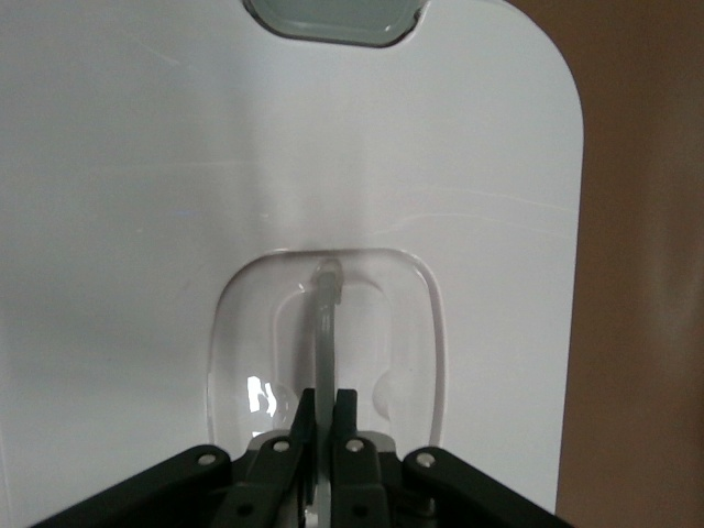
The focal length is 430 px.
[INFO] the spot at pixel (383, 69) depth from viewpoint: 6 in
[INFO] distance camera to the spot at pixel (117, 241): 6 in
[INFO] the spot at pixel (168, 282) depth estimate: 6 in
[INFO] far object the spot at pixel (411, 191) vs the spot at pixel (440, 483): the spot at pixel (411, 191)
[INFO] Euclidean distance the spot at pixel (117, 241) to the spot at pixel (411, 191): 4 in
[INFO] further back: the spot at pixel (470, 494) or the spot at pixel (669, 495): the spot at pixel (669, 495)
